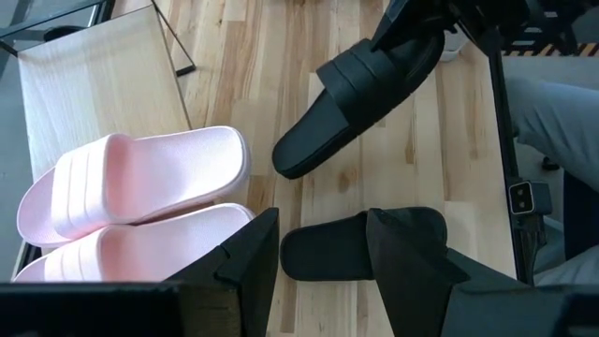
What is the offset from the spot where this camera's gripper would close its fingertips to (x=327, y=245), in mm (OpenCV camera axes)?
(27, 88, 329)

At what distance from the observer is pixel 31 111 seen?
39.1cm

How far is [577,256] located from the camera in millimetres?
433

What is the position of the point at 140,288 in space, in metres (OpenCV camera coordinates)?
(-0.018, 0.013, 0.034)

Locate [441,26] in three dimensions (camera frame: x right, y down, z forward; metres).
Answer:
(0.132, -0.137, 0.285)

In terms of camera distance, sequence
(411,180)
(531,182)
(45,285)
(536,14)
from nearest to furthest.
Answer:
(45,285) → (536,14) → (531,182) → (411,180)

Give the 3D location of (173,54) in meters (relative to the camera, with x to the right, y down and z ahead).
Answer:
(-0.246, -0.224, 0.579)

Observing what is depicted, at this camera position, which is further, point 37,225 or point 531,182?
point 531,182

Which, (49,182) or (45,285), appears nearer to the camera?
(45,285)

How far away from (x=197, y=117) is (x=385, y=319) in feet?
1.47

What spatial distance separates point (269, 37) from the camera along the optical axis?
0.58 metres

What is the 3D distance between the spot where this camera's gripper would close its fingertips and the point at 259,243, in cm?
4.0

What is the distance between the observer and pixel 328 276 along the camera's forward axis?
0.43 metres

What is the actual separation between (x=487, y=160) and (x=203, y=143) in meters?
0.44

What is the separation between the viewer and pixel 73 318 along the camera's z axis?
0.116 ft

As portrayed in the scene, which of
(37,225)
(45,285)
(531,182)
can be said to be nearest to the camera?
(45,285)

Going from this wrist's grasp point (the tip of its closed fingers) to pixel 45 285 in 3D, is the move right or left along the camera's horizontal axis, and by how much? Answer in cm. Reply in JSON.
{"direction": "left", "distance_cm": 4.0}

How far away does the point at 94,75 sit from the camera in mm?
401

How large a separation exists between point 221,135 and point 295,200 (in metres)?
0.19

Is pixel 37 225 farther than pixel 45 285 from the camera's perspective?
Yes

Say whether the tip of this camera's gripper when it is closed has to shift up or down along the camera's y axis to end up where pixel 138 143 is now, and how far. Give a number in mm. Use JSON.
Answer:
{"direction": "up", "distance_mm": 51}

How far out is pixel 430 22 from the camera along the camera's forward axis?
279 millimetres

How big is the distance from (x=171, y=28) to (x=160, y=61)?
24.5cm

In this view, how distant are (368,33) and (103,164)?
492 mm

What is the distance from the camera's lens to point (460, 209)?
475 millimetres

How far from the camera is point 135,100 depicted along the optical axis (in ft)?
1.27

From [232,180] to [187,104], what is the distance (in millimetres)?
295
